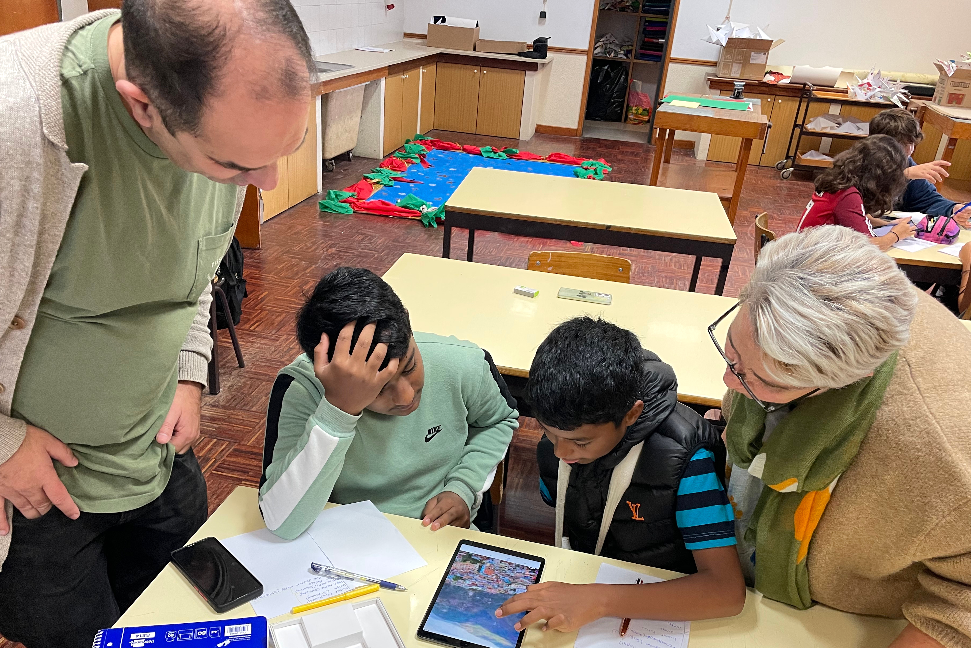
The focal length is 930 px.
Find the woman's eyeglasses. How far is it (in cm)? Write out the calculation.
Location: (739, 375)
Edge pixels: (711, 326), (782, 407)
Span in the image = √((782 - 711)² + (407 - 326)²) = 108 px
Physical span ≈ 15.5 cm
Depth = focal length × physical span / span in the image = 930 × 15.5 / 108 = 133.5 cm
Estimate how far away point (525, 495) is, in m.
2.520
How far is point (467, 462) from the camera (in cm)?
165.8
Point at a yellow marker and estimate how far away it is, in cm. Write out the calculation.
Location: (337, 598)
Edge pixels: (290, 612), (380, 586)
Span in the image = √((380 - 290)² + (612 - 586)²) = 94 px
Physical span ≈ 13.1 cm
Depth = focal length × physical span / span in the image = 930 × 13.1 / 94 = 129.6 cm
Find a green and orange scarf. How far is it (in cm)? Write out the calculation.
Location: (799, 473)
Edge pixels: (758, 590), (894, 353)
Span in the image = √((894 - 758)² + (590 - 353)²) = 273 px
Physical span ≈ 37.2 cm
Depth = focal length × physical span / span in the image = 930 × 37.2 / 273 = 126.7 cm
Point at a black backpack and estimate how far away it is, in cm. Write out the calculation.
Location: (231, 285)
Edge pixels: (227, 327), (234, 236)
Span in the image = √((234 - 227)² + (327 - 236)²) = 91 px
Physical span ≈ 28.2 cm
Depth = focal length × physical span / span in the image = 930 × 28.2 / 91 = 288.2 cm
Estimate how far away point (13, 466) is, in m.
1.215
